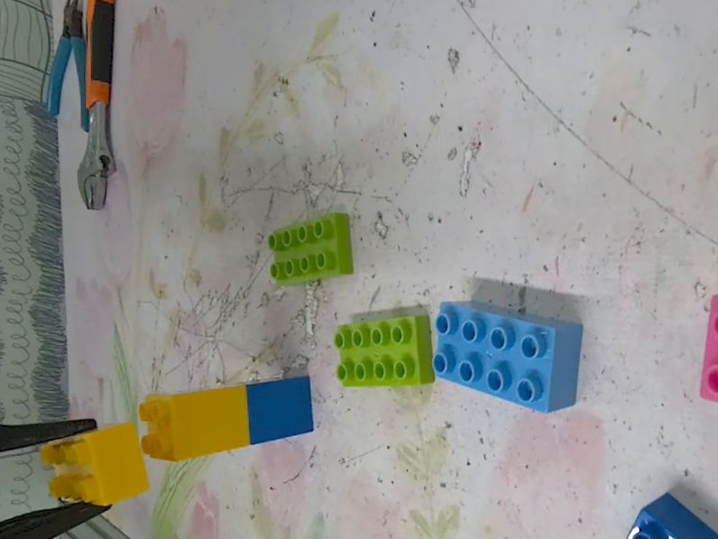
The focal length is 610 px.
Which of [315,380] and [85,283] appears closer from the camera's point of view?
[315,380]

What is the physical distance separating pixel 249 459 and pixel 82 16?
1.459 ft

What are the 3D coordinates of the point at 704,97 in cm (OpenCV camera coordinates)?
(11.7, -5.6, 18.8)

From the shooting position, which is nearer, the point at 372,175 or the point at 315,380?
the point at 372,175

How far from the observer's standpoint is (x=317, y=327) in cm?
38.4

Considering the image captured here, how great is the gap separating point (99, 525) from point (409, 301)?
0.529 meters

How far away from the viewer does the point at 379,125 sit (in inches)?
13.12

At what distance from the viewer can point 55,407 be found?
806 millimetres

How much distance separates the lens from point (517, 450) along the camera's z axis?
25.6cm

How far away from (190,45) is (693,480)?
45.0 cm

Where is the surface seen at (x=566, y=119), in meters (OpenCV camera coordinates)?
(0.083, -0.057, 0.236)

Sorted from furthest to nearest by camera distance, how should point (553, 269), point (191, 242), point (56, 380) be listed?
point (56, 380) > point (191, 242) > point (553, 269)

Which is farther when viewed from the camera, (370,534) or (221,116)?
(221,116)

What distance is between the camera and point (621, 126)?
0.706 ft

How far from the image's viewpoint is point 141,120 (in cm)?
58.7

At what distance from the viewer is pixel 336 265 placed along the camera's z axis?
13.84 inches

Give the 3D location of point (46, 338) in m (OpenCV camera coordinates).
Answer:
(-0.322, 0.076, 0.800)

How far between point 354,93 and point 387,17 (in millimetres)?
42

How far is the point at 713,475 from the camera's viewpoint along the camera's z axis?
182mm

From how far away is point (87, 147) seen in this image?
25.91 inches

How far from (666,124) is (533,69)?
68 millimetres

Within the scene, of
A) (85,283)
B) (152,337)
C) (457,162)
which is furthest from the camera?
(85,283)

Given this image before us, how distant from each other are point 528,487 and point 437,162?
0.148 m
